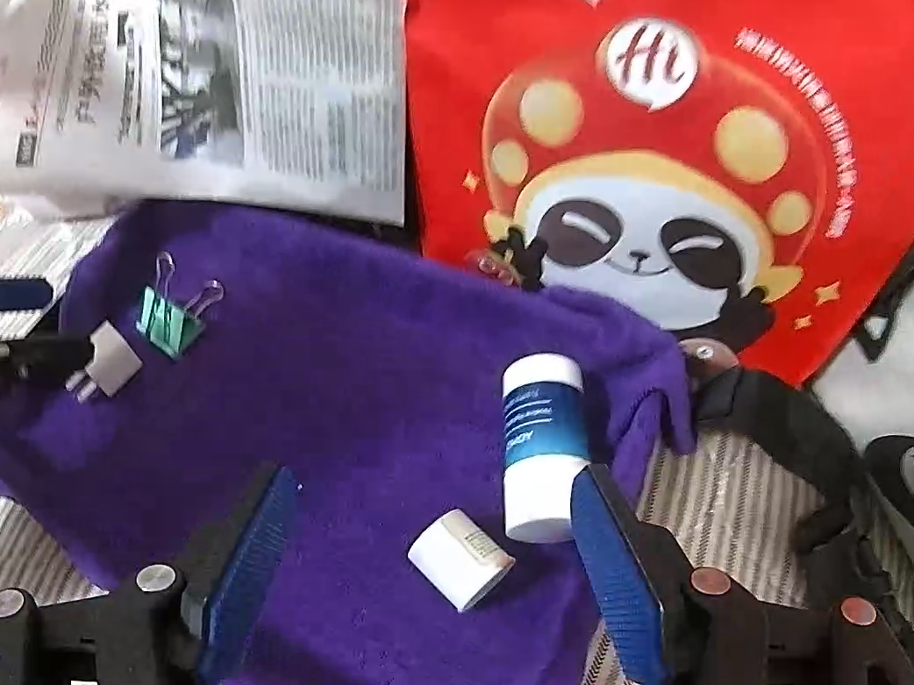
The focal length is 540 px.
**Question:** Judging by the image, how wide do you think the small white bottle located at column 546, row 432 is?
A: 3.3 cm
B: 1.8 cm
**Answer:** A

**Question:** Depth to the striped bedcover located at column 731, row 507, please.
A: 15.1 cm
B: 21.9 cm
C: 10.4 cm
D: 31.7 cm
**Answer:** B

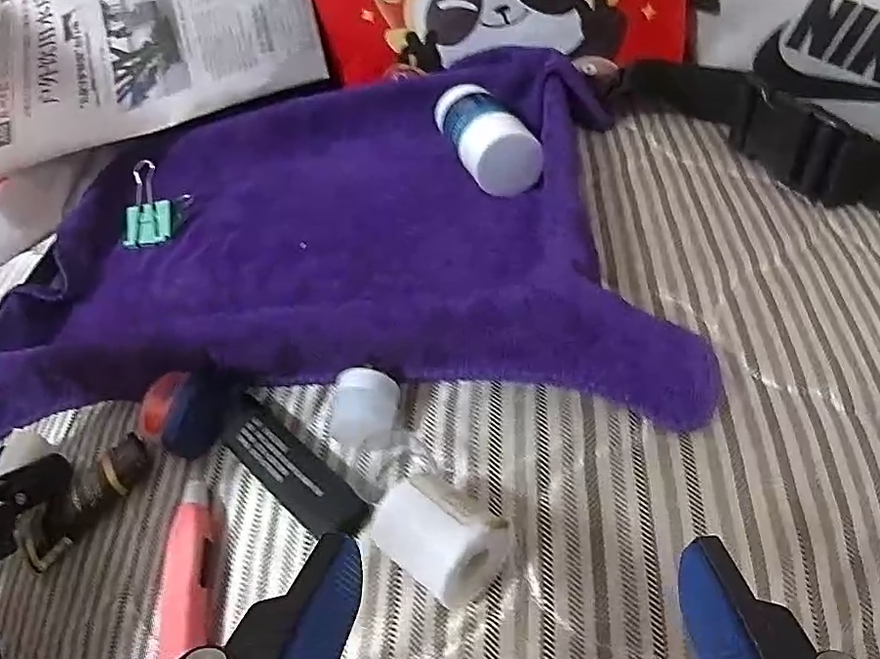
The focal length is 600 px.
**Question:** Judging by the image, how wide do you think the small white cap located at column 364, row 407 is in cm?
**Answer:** 2.3 cm.

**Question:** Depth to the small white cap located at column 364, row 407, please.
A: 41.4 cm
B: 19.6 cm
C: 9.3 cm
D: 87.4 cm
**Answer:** B

